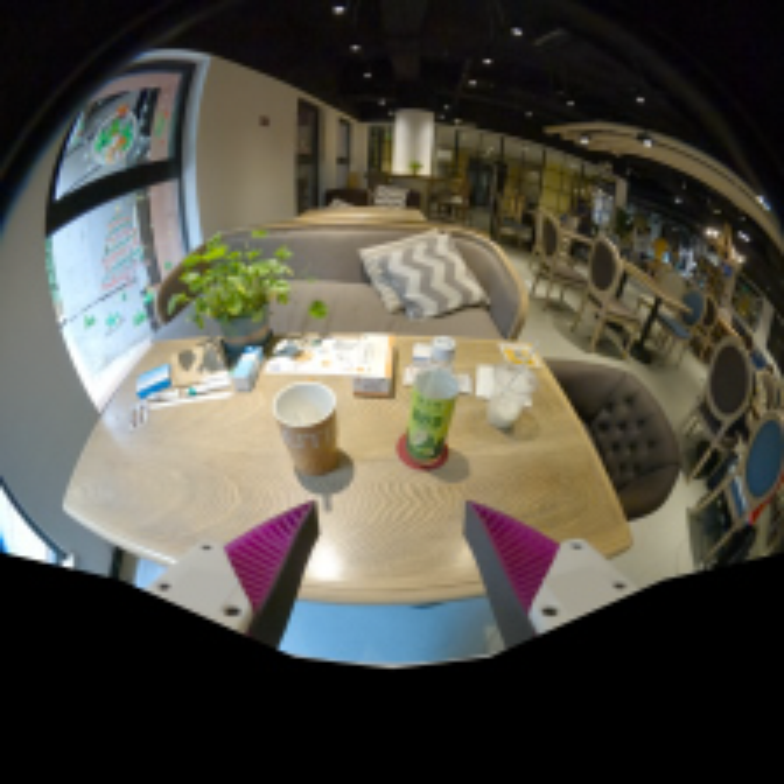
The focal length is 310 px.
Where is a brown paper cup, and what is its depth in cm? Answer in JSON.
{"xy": [309, 428], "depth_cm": 38.5}
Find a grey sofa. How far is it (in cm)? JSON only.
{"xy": [351, 281], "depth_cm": 158.9}
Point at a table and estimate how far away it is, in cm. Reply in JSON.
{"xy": [211, 491], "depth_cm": 41.9}
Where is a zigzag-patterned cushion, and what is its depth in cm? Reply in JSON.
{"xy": [425, 274], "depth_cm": 131.8}
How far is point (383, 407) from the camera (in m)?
0.596
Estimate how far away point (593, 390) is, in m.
0.904
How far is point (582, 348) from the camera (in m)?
2.310
